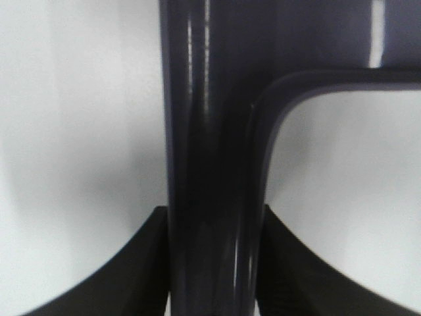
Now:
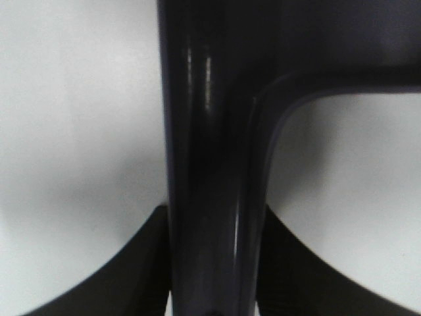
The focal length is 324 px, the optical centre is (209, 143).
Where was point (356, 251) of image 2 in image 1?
[393, 256]
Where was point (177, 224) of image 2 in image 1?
moved
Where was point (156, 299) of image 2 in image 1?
on the gripper
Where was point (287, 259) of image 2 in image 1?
on the gripper
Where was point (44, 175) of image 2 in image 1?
[138, 162]
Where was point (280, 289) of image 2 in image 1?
on the gripper
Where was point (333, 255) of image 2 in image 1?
[373, 258]
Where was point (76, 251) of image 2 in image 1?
hidden
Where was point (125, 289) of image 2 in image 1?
on the gripper
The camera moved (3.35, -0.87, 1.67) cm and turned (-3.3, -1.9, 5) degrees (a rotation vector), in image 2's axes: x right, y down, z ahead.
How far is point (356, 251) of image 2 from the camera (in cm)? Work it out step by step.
Match in image 1: (393, 256)
Lens distortion: small
Without the rotation = (393, 256) rotated by (3.3, 1.9, -5) degrees = (413, 221)
Shift in x = 413 - 356 = 57 px
Pixels from centre = 413 - 209 = 204 px
Depth = (focal length * move right - pixels from centre * move ahead) / shift = (324 * 3.35 - 204 * 1.67) / 57 = (1085.4 - 340.68) / 57 = 744.72 / 57 = 13.1 cm
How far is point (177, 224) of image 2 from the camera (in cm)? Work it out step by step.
Match in image 1: it moved, so can't triangulate
Depth by eye: about 12.2 cm
